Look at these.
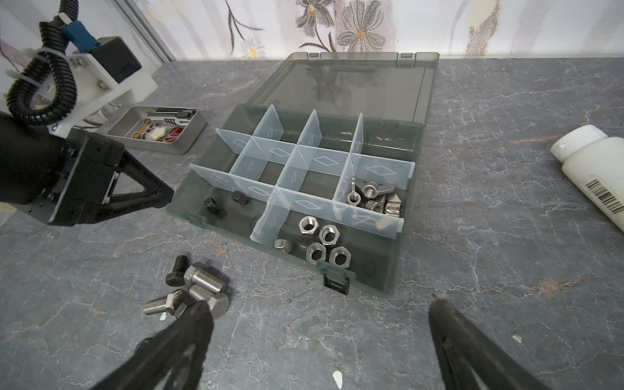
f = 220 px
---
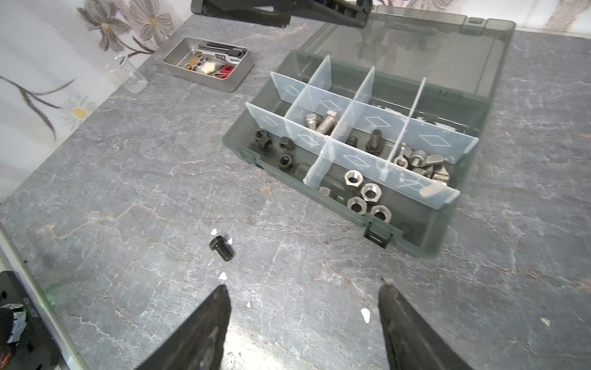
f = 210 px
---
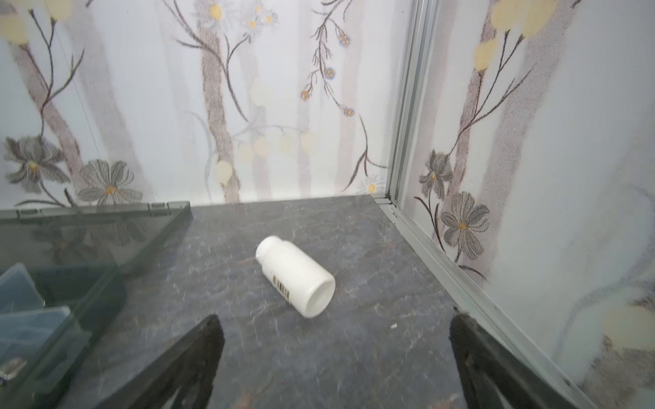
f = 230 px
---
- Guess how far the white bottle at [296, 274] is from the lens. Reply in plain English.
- It's 10 inches away.
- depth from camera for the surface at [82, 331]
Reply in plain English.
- It's about 8 inches away.
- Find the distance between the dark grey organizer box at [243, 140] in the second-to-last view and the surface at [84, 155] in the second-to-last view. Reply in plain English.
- Best guess: 15 inches.
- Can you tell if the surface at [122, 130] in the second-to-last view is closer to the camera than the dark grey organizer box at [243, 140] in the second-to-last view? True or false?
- false
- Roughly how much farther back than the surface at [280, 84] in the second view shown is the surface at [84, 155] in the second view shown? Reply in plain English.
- 4 inches more distance.
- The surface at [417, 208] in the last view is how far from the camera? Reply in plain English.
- 19 inches or so.
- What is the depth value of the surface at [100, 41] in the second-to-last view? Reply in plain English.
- 20 inches.
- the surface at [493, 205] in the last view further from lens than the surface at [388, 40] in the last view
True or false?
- false
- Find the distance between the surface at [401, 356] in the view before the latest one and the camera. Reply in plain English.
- Around 3 inches.
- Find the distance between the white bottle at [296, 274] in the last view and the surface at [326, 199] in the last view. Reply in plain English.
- Close to 11 inches.
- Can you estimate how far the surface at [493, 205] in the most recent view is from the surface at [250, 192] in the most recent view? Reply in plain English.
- Around 18 inches.
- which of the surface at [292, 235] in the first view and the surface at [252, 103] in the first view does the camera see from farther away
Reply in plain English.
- The surface at [252, 103] in the first view is further away.
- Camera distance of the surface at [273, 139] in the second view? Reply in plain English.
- Depth: 14 inches.
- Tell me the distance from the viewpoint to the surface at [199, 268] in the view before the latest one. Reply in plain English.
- About 11 inches from the camera.
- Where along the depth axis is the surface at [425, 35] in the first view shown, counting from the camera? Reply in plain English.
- Roughly 16 inches.
